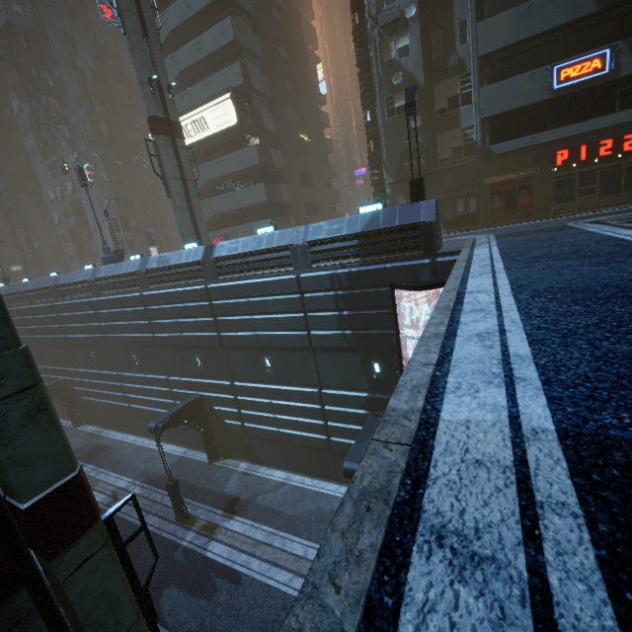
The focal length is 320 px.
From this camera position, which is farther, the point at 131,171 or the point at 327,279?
the point at 131,171

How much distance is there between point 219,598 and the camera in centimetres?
1298

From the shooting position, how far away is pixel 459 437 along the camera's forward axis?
2.13 meters

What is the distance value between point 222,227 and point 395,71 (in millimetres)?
20036

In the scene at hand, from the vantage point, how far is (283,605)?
1232 centimetres

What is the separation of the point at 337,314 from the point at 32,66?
1957 inches

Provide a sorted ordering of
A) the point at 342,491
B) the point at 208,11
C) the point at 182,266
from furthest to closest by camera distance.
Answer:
the point at 208,11, the point at 182,266, the point at 342,491

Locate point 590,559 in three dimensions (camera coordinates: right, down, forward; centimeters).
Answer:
(112, 100, 130)

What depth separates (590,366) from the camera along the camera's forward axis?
2.67 metres

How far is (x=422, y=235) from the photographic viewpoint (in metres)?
12.2

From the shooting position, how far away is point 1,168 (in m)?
45.6

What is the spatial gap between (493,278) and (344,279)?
25.6 feet

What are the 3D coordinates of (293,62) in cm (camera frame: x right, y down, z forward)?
(-229, -2613, 3259)

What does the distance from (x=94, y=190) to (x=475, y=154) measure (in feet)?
148

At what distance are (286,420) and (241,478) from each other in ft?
17.6

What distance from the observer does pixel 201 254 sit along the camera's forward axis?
18016 millimetres

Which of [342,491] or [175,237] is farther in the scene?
[175,237]

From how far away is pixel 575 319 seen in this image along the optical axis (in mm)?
3686

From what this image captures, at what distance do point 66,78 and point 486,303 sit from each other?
54.5 metres

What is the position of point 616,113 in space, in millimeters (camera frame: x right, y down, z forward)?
(14682, -9909, 15430)

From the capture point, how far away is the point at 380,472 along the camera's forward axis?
192 centimetres

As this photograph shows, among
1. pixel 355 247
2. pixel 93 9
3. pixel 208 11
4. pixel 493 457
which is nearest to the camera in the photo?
pixel 493 457

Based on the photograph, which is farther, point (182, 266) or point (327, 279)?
point (182, 266)
